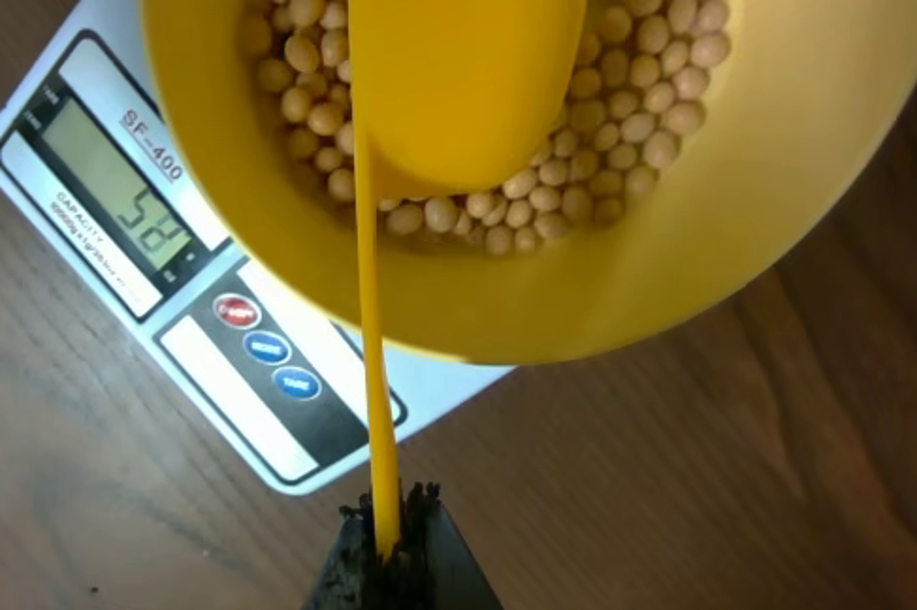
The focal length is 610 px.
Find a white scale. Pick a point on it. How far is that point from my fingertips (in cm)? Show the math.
Where the fingertips would meet: at (377, 560), depth ≈ 9.5 cm
White scale: at (85, 162), depth ≈ 17.7 cm
Forward = object depth - fingertip depth = 17.7 - 9.5 = 8.2 cm
Right of the fingertips ≈ -8.5 cm
Down from the fingertips ≈ -8.5 cm
Total distance = √(forward² + right² + down²) = √(8.2² + (-8.5)² + (-8.5)²) = 14.6 cm
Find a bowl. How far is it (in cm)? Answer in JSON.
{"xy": [818, 76], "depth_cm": 10.1}
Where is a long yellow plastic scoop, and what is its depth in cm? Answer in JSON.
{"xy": [462, 59], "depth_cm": 10.2}
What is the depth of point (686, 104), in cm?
12.6
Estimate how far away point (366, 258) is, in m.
0.09
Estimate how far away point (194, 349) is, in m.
0.19
